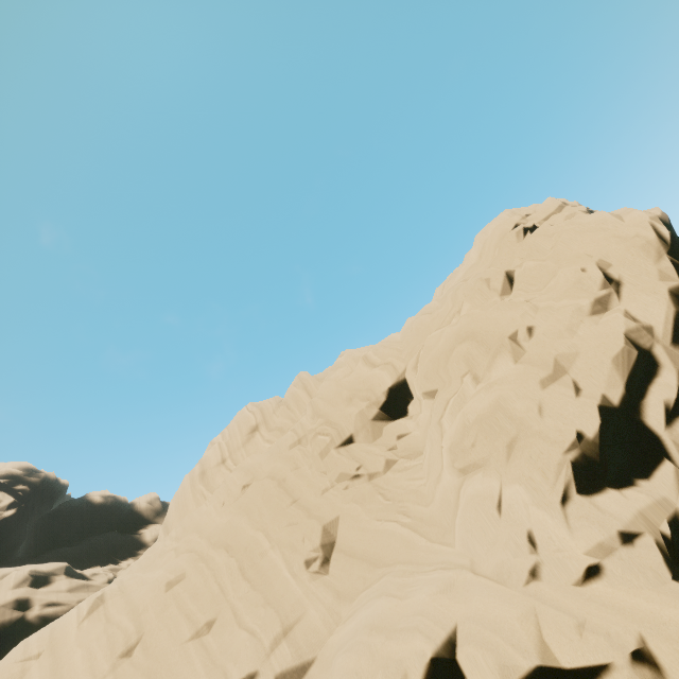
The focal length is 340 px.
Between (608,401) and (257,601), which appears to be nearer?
(608,401)

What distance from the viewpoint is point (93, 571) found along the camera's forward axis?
53.8 meters

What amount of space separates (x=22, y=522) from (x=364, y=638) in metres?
81.4

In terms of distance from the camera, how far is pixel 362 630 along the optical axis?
902cm

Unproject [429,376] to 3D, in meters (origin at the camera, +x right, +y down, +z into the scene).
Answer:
(4.05, 1.65, 15.33)

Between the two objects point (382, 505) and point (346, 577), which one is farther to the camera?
point (382, 505)

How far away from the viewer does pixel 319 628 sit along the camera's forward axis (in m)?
10.9

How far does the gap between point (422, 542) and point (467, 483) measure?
2868mm

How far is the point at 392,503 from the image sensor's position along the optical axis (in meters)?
14.3

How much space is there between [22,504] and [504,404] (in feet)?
285

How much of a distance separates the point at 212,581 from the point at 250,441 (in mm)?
12524

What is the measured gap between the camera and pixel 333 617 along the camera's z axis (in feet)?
36.7

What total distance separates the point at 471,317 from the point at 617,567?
8.95 m

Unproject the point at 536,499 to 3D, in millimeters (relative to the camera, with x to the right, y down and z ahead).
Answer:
(5312, 4310, 9164)

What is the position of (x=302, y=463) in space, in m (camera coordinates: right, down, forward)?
(-2.04, 6.90, 18.95)

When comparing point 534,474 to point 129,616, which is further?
point 129,616

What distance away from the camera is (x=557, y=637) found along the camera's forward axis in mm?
7176

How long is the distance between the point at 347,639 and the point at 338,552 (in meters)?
4.22

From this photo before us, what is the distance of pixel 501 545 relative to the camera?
9.20 meters

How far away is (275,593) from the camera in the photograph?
12.2 metres

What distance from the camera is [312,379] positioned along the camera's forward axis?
90.1 feet

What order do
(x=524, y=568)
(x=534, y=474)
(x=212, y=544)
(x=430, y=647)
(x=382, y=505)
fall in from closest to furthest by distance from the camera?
(x=430, y=647) < (x=524, y=568) < (x=534, y=474) < (x=382, y=505) < (x=212, y=544)

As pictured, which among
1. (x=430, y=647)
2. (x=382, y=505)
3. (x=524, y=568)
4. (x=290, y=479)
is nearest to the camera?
(x=430, y=647)
